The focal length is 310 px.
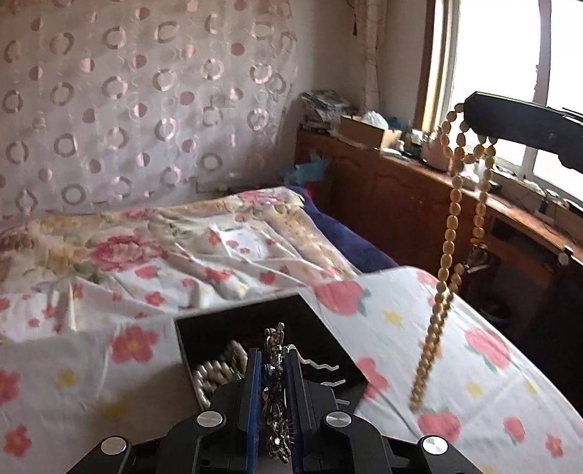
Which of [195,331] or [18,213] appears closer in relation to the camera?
[195,331]

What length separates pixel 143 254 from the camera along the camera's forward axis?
0.93 meters

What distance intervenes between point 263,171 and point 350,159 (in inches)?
25.66

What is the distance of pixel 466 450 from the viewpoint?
8.25 inches

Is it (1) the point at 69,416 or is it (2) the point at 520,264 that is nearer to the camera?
(1) the point at 69,416

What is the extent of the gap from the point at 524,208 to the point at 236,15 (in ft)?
6.55

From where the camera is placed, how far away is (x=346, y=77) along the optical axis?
2.16 metres

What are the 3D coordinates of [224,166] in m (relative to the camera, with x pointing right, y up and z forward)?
(-0.448, 0.492, 2.063)

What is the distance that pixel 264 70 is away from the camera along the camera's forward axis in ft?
6.18

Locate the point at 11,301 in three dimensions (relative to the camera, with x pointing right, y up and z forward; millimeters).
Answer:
(-761, -142, 579)

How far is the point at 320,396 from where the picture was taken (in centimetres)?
8.9

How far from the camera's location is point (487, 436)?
0.729 feet

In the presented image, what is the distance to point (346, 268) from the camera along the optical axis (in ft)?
3.31

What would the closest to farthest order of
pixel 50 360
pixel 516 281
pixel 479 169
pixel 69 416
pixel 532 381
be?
pixel 69 416 → pixel 50 360 → pixel 532 381 → pixel 516 281 → pixel 479 169

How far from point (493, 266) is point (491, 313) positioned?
30.7 centimetres

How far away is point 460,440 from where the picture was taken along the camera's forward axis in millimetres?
221

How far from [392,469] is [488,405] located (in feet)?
1.00

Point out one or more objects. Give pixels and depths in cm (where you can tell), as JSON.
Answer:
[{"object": "dangling cream oval-bead necklace", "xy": [447, 261]}, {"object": "silver ornamented hair comb", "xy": [274, 342]}, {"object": "open black square box", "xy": [310, 324], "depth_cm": 29.1}]
